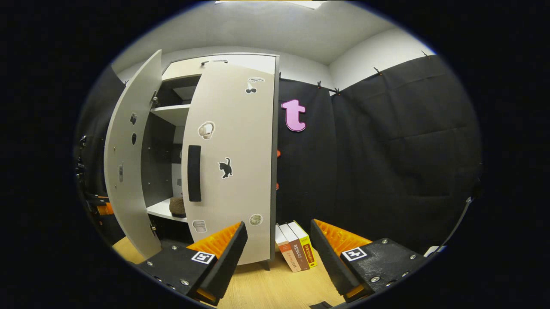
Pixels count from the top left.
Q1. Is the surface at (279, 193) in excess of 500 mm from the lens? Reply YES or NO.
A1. YES

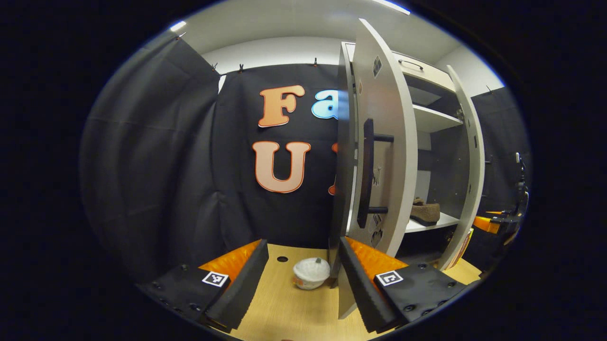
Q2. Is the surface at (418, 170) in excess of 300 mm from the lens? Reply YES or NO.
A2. YES

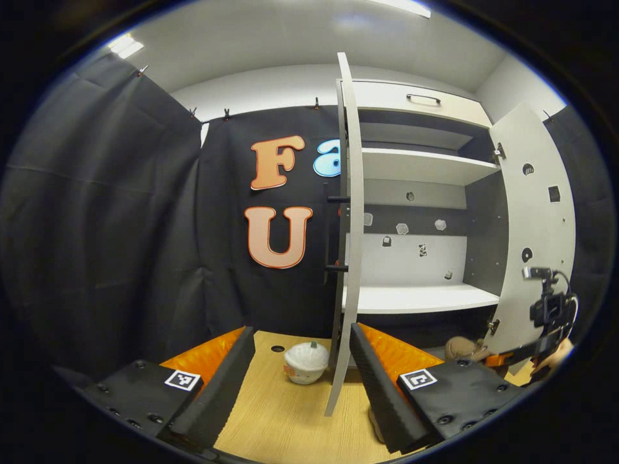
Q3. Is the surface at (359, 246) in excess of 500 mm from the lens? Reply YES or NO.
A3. NO

